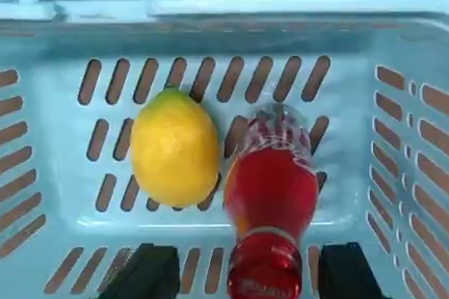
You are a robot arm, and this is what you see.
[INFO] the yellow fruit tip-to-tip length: 8.7 centimetres
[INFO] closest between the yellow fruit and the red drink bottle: the red drink bottle
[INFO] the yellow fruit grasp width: 6.1 centimetres
